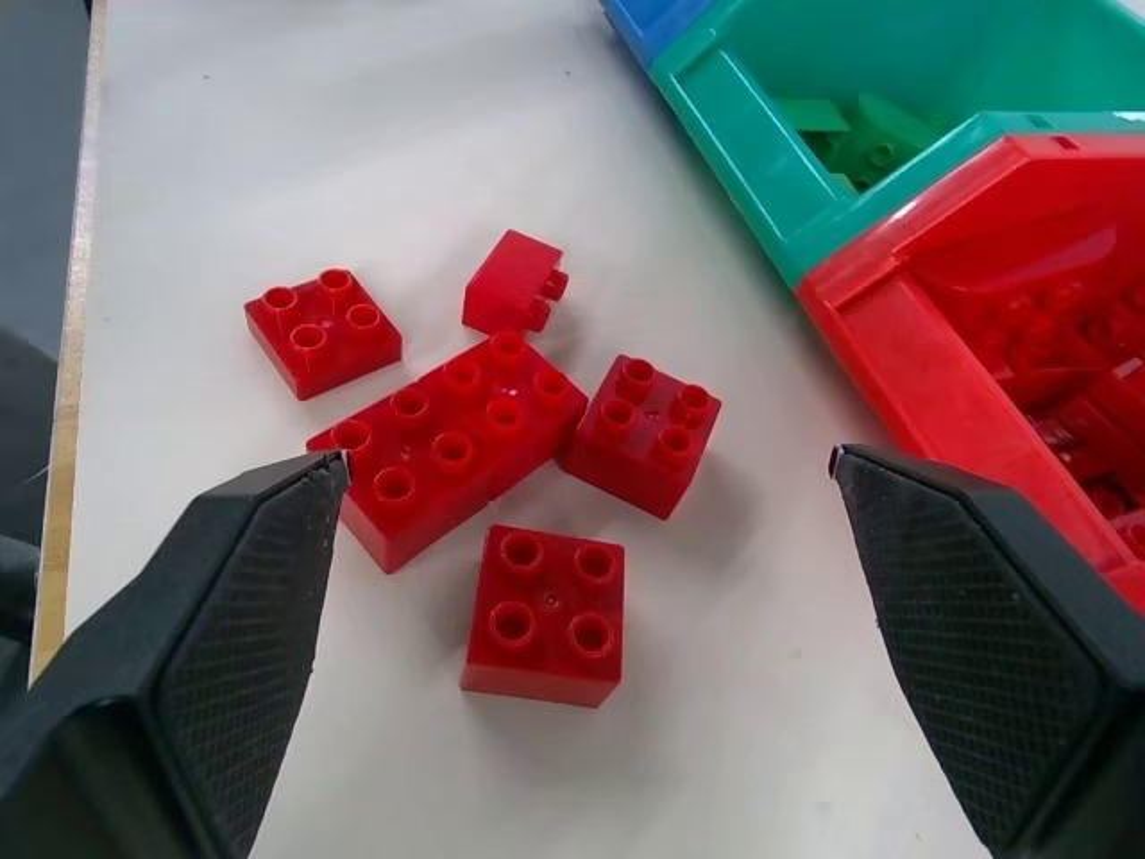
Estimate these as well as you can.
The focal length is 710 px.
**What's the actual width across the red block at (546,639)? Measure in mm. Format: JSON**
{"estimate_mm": 30}

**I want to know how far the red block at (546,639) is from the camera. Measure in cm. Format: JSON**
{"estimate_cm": 14.0}

